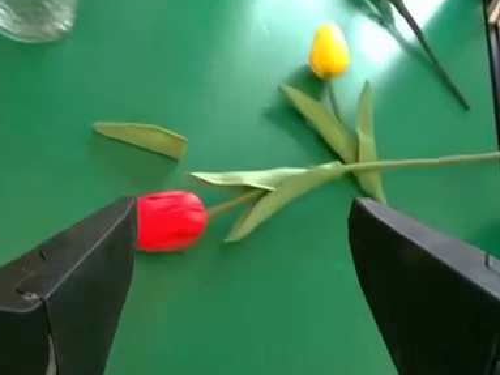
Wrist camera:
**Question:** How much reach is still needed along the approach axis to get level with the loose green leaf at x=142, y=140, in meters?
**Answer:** 0.168 meters

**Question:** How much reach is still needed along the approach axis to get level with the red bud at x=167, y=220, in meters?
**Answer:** 0.110 meters

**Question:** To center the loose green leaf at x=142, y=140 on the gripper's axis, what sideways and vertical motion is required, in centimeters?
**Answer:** 4.3 centimeters left and 3.8 centimeters down

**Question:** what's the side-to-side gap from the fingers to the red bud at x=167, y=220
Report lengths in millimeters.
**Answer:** 24 millimeters left

